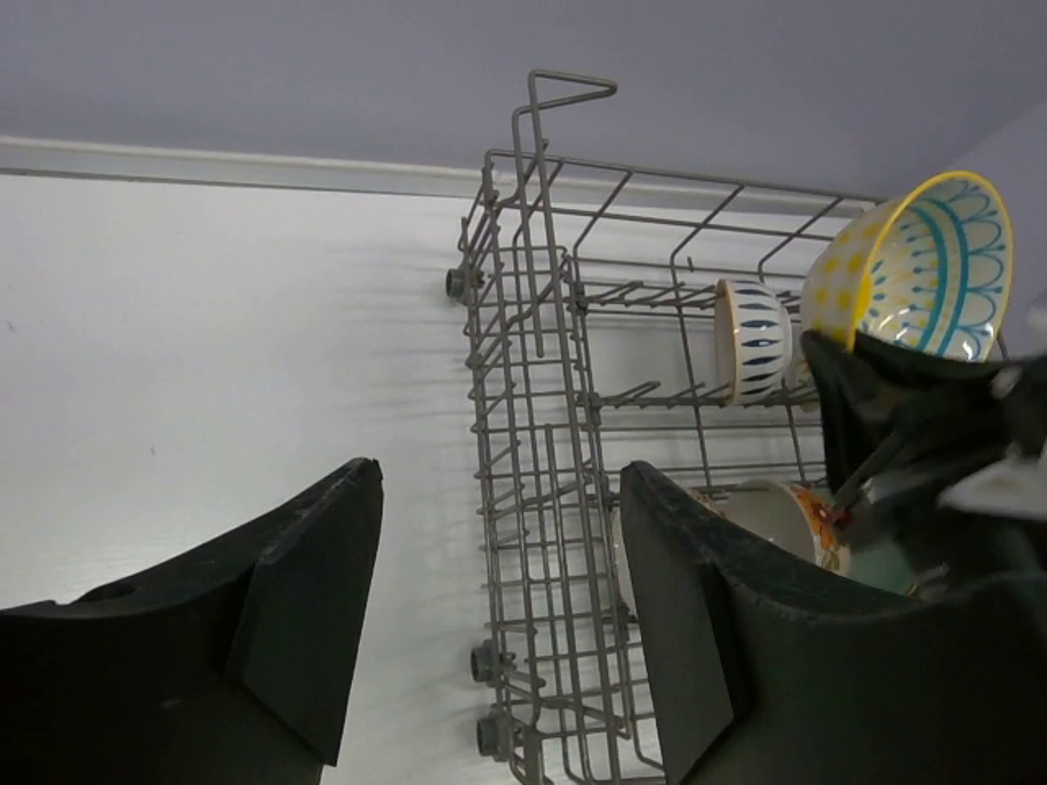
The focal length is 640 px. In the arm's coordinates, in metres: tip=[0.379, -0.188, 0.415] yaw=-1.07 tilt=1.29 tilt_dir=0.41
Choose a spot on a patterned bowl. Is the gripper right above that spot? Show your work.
Patterned bowl: pixel (913, 277)
Spot straight below the gripper: (364, 605)
Offset right in the image ≈ 0.248 m
Offset up in the image ≈ 0.149 m
Image right, in the arm's axes = (cos(yaw), sin(yaw)) = (cos(-1.07), sin(-1.07)) = (0.480, -0.877)
Image up, in the arm's axes = (-sin(yaw), cos(yaw)) = (0.877, 0.480)
Move = offset right × image right + offset up × image up = 0.248 × (0.480, -0.877) + 0.149 × (0.877, 0.480) = (0.250, -0.146) m
New position = tip + move = (0.379, -0.188) + (0.250, -0.146) = (0.629, -0.334) m
Length of the move = √(0.250² + (-0.146)²) = 0.290 m
Lined up (within 0.02 m)? 0.290 ≥ 0.02, so no
